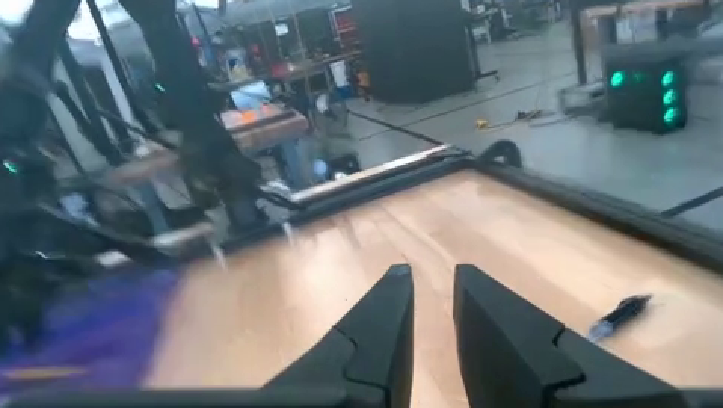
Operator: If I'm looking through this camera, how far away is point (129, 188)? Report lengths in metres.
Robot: 1.953 metres.
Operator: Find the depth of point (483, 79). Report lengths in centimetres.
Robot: 496.1 centimetres.
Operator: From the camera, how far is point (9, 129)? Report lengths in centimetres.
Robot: 53.6 centimetres.
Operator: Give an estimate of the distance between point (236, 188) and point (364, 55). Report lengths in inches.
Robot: 172.2 inches.
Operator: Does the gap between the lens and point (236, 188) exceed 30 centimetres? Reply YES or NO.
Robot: YES.
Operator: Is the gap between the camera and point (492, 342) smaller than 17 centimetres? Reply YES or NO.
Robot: YES.
